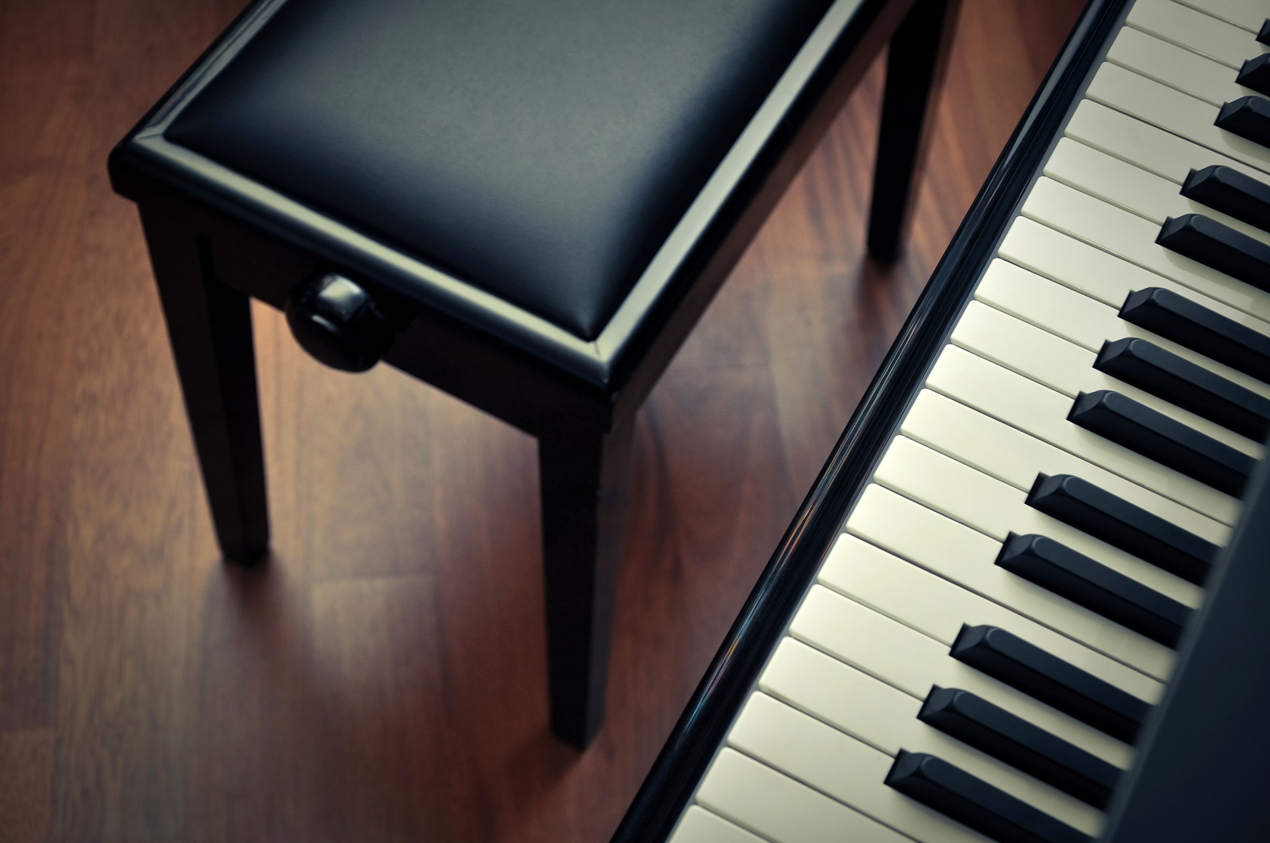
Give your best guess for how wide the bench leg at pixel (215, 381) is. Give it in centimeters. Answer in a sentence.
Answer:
A grasp on the bench leg at pixel (215, 381) requires a jaw opening of about 4.3 centimeters.
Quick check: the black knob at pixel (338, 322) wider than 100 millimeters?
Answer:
Nope.
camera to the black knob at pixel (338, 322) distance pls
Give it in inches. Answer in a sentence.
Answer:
From the lens, the black knob at pixel (338, 322) is about 36.9 inches away.
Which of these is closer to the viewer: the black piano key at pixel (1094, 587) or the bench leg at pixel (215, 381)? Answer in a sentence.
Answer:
Comparing how far the black piano key at pixel (1094, 587) and the bench leg at pixel (215, 381) are from the camera, the nearer is the black piano key.
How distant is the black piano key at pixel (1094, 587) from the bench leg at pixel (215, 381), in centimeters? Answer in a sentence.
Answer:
The direct distance between the bench leg at pixel (215, 381) and the black piano key at pixel (1094, 587) works out to 54.7 centimeters.
